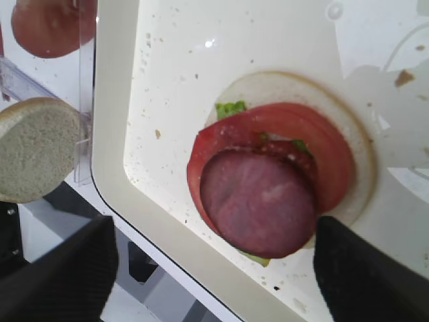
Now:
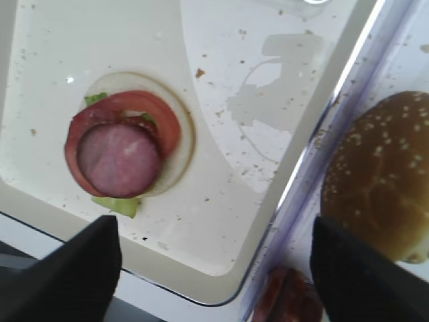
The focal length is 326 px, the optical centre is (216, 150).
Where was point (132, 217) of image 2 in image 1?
[264, 265]
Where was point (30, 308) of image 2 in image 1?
on the gripper
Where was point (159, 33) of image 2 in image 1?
[339, 9]
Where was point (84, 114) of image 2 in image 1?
[213, 130]
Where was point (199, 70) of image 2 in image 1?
[404, 73]
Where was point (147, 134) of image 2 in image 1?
[299, 175]
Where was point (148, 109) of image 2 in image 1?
[306, 137]
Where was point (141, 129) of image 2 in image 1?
[291, 166]
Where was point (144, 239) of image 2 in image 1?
[275, 288]
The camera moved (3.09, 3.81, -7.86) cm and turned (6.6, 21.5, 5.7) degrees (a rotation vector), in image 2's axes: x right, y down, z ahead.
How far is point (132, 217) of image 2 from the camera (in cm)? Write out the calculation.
Same point in image 1: (264, 265)
Lens distortion: small
Without the rotation = (264, 265) rotated by (-6.6, -21.5, -5.7) degrees = (153, 311)
Shift in y = 311 − 217 = 94 px
Pixels from centre = 311 − 150 = 161 px
Depth = (focal length × move down − pixels from centre × move ahead) ÷ shift = (326 × 3.81 − 161 × (-7.86)) ÷ 94 = (1242.06 − (-1265.46)) ÷ 94 = 2507.52 ÷ 94 = 26.7 cm
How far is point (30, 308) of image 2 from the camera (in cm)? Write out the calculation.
Same point in image 1: it moves with the camera, so can't triangulate
Depth by eye ≈ 6.6 cm
